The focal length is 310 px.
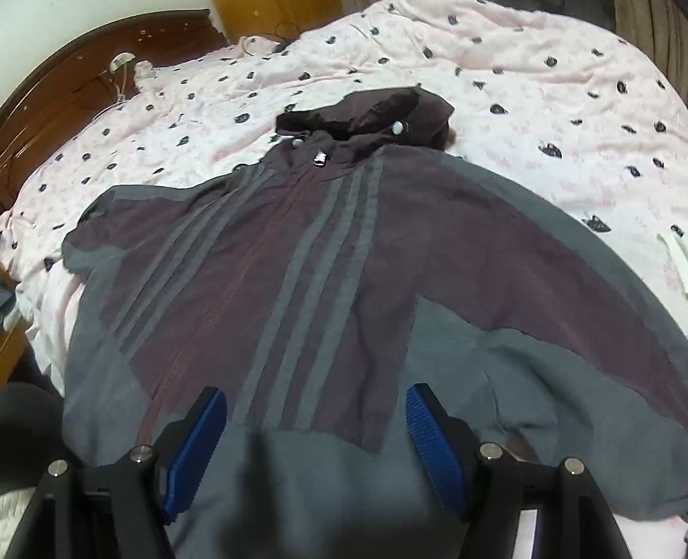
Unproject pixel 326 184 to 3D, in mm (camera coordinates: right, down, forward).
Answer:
(-14, -84, 268)

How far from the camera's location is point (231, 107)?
666 millimetres

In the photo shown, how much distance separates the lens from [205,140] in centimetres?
50.5

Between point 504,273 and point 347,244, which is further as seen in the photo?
point 347,244

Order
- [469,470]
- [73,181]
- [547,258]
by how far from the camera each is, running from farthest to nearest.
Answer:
[73,181], [547,258], [469,470]

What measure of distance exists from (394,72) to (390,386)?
2.220ft

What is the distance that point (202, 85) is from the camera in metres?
0.800

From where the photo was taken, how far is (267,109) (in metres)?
0.576

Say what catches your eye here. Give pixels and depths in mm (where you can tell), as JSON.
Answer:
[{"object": "bed", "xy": [529, 92], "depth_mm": 406}, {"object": "dark wooden headboard", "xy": [45, 118]}, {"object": "maroon-and-grey jacket", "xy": [325, 280], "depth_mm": 201}]

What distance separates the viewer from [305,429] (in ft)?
0.458

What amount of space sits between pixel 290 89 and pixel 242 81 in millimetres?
195

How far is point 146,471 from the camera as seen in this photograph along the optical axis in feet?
0.184

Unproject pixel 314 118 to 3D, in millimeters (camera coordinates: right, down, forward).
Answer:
(-32, -202, 354)

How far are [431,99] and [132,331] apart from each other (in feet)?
1.110

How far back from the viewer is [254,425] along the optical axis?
0.468ft

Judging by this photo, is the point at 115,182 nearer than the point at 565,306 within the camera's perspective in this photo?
No

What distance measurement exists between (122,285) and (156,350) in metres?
0.096

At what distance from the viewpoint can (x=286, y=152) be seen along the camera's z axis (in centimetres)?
32.0
